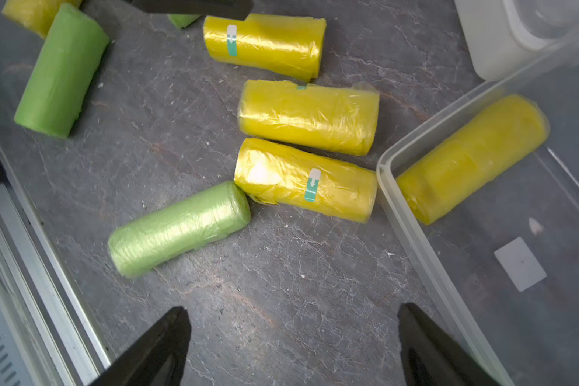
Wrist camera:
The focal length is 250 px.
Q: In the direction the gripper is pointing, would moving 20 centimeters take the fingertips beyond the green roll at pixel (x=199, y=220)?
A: Yes
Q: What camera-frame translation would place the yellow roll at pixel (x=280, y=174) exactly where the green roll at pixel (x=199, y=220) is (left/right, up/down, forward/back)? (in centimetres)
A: 8.0 to the left, 4.2 down and 0.4 forward
